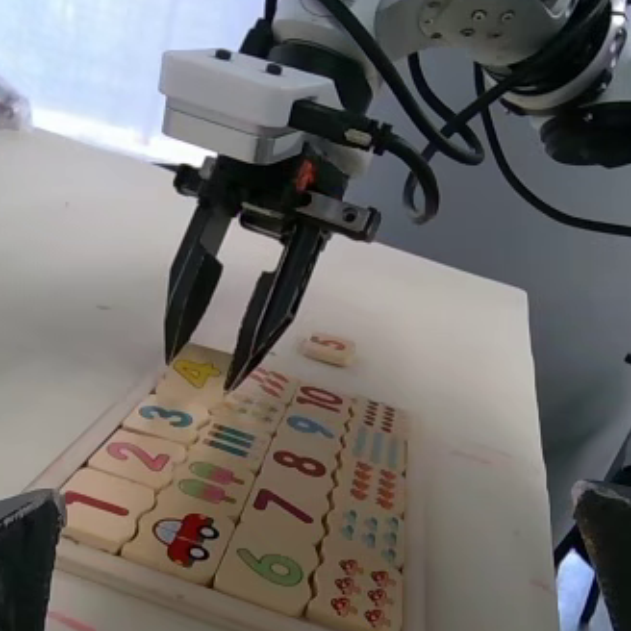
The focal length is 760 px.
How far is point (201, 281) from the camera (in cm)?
35.3
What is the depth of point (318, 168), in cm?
31.1
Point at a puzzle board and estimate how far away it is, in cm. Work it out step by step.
Position in the image: (252, 510)
Edge pixels: (80, 438), (422, 554)
Size in pixels = sqrt((422 - 80)**2 + (554 - 438)**2) = 361 px
True size ~ 13.0 cm
Depth = focal length * true size / size in pixels = 760 * 13.0 / 361 = 27.4 cm
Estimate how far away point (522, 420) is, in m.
0.442
